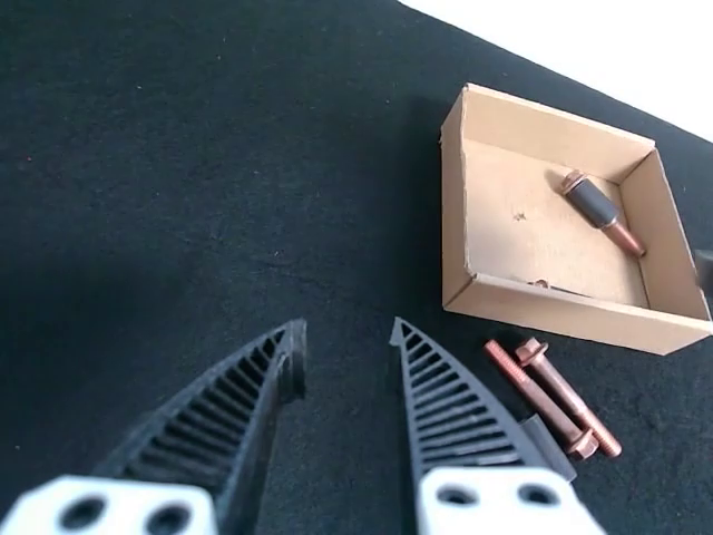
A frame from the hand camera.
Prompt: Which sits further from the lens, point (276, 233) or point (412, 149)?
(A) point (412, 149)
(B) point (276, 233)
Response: A

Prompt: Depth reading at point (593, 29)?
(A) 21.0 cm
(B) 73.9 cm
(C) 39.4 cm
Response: C

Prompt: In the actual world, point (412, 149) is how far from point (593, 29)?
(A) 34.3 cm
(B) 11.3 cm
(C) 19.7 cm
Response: C

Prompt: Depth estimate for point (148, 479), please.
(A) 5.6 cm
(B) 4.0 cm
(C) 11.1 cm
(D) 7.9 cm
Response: D

